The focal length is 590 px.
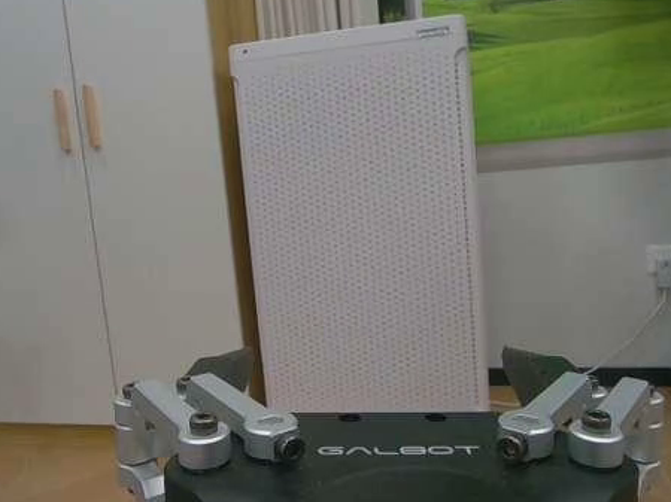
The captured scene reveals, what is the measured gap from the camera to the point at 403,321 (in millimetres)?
1394

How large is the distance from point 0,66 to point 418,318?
1274mm

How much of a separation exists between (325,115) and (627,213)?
3.199ft

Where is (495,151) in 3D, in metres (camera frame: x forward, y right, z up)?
(1.768, 0.487, 0.304)

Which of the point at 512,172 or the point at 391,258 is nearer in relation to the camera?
the point at 391,258

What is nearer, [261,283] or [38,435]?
[261,283]

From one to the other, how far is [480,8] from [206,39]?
0.822 m

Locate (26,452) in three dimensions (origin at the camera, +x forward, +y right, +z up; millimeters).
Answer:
(1734, -894, -581)

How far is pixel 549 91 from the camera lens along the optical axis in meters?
1.697

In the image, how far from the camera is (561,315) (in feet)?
5.948

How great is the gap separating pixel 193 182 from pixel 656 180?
1305 millimetres

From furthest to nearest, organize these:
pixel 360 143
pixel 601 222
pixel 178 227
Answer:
1. pixel 601 222
2. pixel 178 227
3. pixel 360 143

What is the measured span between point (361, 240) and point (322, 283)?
14.5 centimetres

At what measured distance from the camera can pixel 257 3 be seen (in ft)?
5.586

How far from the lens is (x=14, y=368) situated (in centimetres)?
174.0

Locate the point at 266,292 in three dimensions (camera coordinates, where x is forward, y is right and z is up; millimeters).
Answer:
(1468, -171, -103)

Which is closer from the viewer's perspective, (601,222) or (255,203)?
(255,203)

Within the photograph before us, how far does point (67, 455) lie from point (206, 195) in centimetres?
86.6

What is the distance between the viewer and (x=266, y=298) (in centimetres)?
147.0

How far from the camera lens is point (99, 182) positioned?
1553mm

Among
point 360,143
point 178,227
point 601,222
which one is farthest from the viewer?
point 601,222

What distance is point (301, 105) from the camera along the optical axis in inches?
53.40

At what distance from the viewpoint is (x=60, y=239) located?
161.1cm
